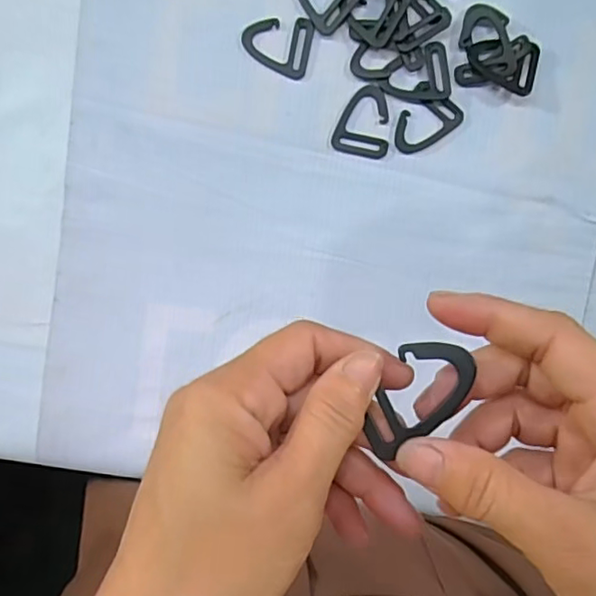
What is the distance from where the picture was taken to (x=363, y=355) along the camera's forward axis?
19.0 centimetres

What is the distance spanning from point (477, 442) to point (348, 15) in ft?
0.919

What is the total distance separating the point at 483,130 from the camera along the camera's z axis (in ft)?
1.210

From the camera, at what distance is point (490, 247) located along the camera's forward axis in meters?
0.377

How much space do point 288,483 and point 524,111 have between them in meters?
0.301

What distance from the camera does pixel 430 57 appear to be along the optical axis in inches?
14.34

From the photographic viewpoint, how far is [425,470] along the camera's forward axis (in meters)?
0.179

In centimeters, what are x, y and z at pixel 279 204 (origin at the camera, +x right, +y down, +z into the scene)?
(-1.2, -6.2, 38.3)

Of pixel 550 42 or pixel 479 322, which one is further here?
pixel 550 42

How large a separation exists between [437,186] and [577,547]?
0.853ft

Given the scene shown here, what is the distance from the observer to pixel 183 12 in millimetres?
373

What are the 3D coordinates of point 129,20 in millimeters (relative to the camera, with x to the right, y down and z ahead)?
(-109, -180, 373)

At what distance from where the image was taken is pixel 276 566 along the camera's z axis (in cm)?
16.0

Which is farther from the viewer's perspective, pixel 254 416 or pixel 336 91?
pixel 336 91

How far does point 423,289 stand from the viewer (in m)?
0.380

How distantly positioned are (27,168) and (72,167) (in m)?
0.030

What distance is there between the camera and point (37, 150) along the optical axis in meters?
0.382

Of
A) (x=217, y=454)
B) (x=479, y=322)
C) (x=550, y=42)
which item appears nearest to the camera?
(x=217, y=454)

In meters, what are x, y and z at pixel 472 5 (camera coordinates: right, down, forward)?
(0.109, -0.182, 0.358)

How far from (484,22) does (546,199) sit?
118 millimetres

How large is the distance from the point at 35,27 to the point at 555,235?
365mm

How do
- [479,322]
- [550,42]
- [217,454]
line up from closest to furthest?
[217,454], [479,322], [550,42]

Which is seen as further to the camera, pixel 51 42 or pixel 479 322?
pixel 51 42
